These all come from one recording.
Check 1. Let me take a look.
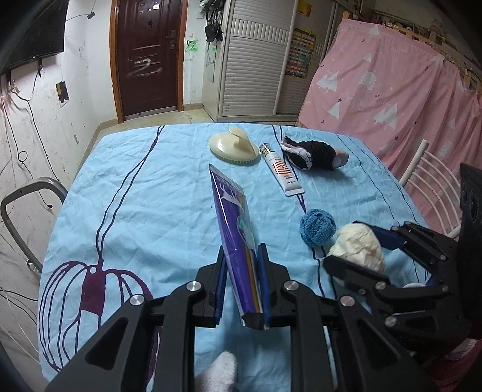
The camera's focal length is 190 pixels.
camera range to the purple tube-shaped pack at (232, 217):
5in
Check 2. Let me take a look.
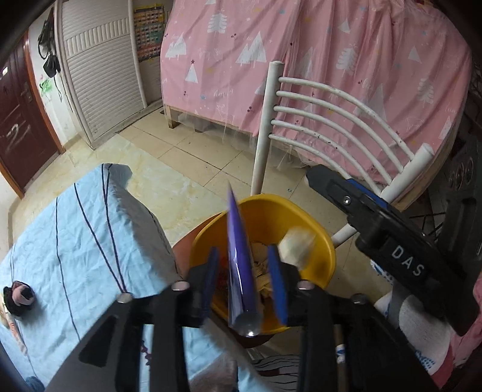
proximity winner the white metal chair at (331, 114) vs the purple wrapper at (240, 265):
the purple wrapper
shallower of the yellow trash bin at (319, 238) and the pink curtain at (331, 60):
the yellow trash bin
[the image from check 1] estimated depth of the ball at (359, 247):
5in
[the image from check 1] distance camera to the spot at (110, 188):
7in
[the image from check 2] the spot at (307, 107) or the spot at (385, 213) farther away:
the spot at (307, 107)
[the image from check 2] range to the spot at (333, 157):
36in
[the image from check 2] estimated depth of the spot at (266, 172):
50in
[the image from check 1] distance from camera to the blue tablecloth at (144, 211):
7in
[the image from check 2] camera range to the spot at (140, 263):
6in
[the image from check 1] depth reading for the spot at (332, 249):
5in
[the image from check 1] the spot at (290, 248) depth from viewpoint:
6in
